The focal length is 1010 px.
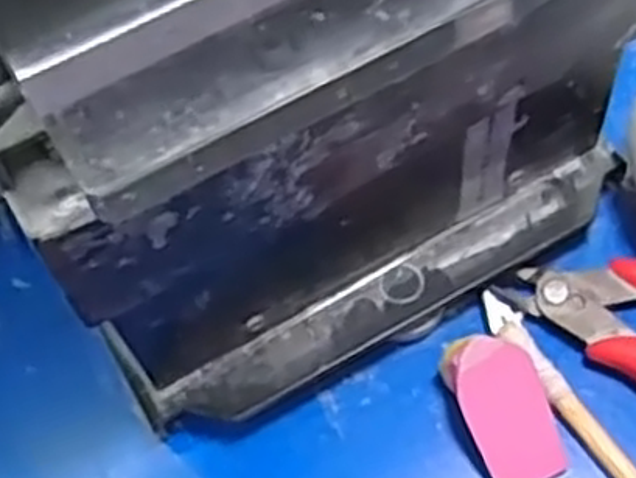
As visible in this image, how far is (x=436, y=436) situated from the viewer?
27.7 cm

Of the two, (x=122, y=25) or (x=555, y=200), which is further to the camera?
(x=555, y=200)

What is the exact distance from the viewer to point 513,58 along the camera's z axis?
0.750ft

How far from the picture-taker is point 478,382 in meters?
0.26

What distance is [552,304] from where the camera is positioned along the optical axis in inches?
11.23

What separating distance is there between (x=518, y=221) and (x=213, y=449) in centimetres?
10.9

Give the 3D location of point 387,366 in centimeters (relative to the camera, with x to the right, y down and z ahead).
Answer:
(2.0, 3.7, 28.9)

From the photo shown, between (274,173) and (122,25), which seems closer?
(122,25)

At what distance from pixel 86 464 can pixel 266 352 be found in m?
0.06

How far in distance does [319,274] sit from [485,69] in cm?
7.8

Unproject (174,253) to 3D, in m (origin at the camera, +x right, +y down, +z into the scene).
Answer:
(-0.030, 0.003, 0.216)

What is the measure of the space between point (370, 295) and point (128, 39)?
5.26 inches

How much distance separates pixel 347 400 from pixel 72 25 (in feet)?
0.50

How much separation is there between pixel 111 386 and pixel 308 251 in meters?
0.08

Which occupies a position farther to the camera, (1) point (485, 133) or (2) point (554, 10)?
(1) point (485, 133)

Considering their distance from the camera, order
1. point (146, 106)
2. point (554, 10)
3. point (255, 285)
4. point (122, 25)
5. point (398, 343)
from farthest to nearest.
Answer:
point (398, 343), point (255, 285), point (554, 10), point (146, 106), point (122, 25)

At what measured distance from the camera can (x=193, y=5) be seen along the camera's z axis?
0.558ft

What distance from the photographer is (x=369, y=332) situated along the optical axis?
28.1 centimetres

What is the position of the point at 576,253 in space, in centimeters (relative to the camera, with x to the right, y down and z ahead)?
(7.9, 0.4, 30.3)

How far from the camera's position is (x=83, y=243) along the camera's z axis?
19.9 cm

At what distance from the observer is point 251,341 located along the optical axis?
28.0 cm

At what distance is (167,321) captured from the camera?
0.814 feet

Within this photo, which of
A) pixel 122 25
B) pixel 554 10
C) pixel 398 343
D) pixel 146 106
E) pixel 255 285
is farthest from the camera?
pixel 398 343
